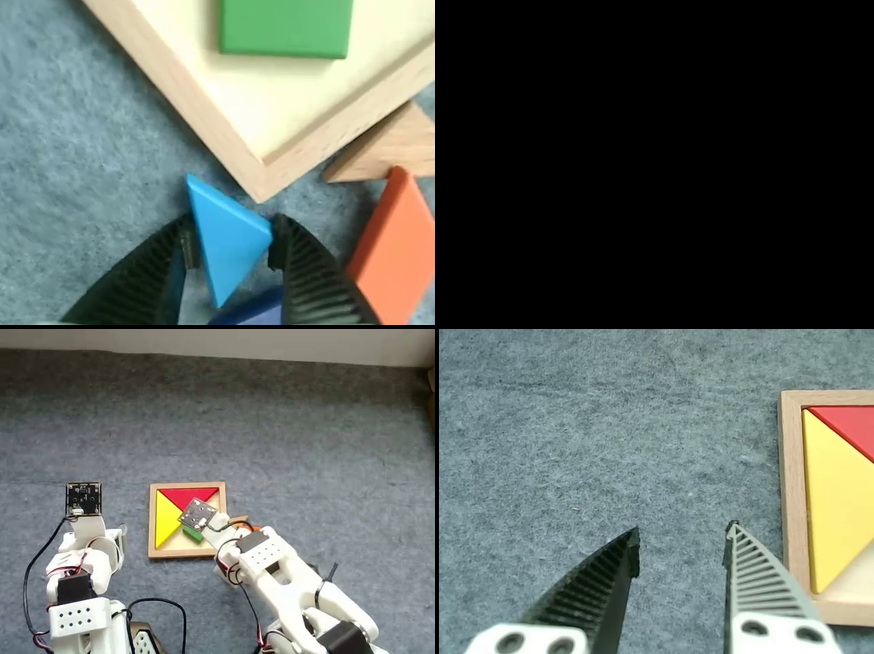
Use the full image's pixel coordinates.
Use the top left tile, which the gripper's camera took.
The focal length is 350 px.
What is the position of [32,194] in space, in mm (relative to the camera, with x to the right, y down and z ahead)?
(-61, 10, 120)

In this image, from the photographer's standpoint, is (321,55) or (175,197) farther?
(175,197)

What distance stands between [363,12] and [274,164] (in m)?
0.05

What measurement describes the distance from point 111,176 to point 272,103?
0.190 feet

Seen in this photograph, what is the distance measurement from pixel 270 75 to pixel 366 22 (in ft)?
0.10

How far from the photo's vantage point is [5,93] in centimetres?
11.1

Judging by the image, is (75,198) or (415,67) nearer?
(415,67)

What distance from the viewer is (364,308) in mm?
80

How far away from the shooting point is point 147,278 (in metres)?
0.09

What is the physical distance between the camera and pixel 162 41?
9.8 cm

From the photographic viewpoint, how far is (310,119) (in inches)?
4.26

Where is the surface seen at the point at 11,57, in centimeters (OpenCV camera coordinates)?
(-6.1, -3.2, 10.8)

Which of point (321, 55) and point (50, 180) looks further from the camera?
point (50, 180)

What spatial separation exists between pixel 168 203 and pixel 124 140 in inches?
1.00

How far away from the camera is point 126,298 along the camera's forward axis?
3.37 inches

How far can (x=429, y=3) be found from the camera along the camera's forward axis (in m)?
0.10

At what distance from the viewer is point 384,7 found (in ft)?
0.32

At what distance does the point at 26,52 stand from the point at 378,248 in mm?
122

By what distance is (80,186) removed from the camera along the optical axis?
0.391ft

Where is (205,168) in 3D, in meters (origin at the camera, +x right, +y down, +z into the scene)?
(-0.004, 0.002, 0.117)

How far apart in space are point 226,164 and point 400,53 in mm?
61
